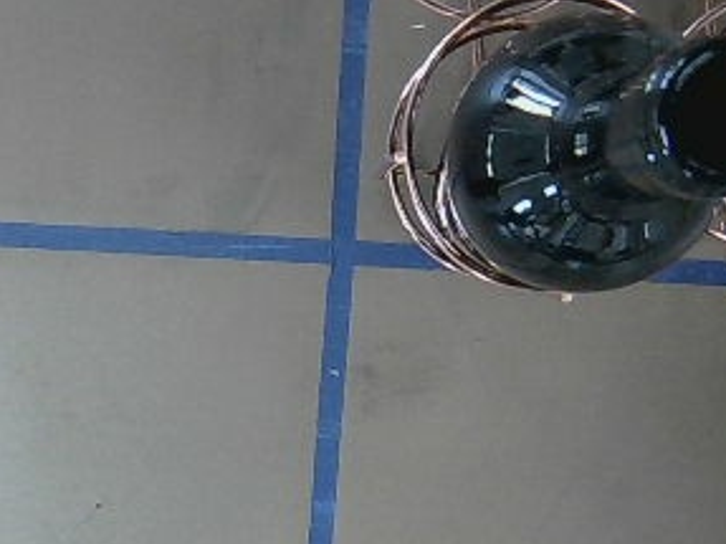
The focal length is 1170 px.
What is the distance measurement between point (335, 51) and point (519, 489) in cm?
18.8

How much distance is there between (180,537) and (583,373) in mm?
175

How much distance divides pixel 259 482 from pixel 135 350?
0.07 m

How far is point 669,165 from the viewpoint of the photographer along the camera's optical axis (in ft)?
0.71

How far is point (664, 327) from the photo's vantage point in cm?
47.2

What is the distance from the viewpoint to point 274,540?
0.47 metres

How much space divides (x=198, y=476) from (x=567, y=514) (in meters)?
0.15

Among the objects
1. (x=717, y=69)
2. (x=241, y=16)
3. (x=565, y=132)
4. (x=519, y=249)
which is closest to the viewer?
(x=717, y=69)

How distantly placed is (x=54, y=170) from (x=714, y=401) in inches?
10.87

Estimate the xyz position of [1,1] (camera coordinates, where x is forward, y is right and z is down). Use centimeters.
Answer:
(45.4, -14.0, -10.4)

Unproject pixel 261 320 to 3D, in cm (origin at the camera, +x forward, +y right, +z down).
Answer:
(46.5, -4.0, 1.9)

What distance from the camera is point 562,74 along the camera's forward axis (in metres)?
0.30

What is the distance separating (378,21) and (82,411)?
0.630 ft

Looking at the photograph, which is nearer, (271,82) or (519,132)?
(519,132)

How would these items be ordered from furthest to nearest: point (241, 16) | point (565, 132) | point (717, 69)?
point (241, 16) > point (565, 132) > point (717, 69)

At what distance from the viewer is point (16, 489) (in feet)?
1.52

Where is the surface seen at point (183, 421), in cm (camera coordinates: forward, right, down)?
(46.6, -7.2, 6.0)

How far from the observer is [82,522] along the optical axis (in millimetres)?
467

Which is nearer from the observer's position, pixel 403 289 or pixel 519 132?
pixel 519 132

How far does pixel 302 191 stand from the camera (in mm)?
463

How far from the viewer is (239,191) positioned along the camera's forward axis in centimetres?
46.2

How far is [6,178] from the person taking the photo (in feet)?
1.50

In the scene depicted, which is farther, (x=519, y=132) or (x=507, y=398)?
(x=507, y=398)
